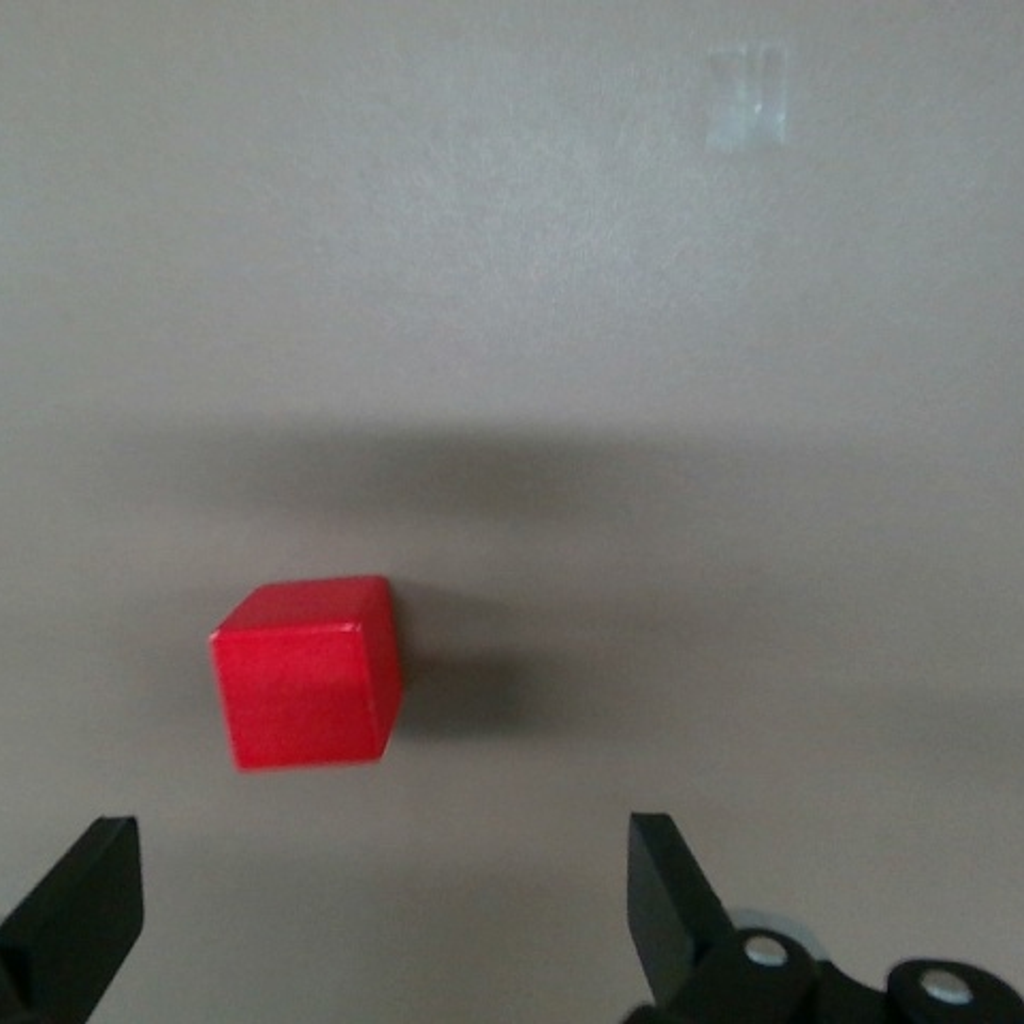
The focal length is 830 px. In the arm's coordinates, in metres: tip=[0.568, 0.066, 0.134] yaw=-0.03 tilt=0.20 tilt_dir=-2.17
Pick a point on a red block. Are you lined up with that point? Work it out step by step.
Red block: pixel (306, 673)
Where the gripper would land: (451, 593)
Gap right in the image: about -0.041 m
Gap up in the image: about -0.009 m
Image right, in the arm's axes = (cos(yaw), sin(yaw)) = (cos(-0.03), sin(-0.03)) = (1.000, -0.030)
Image up, in the arm's axes = (-sin(yaw), cos(yaw)) = (0.030, 1.000)
Move = gap right * image right + gap up * image up = -0.041 * (1.000, -0.030) + (-0.009) * (0.030, 1.000) = (-0.041, -0.008) m
New position = tip + move = (0.568, 0.066) + (-0.041, -0.008) = (0.527, 0.058) m
Length of the move = sqrt((-0.041)^2 + (-0.008)^2) = 0.042 m
Lined up (within 0.02 m)? 0.042 >= 0.02, so no
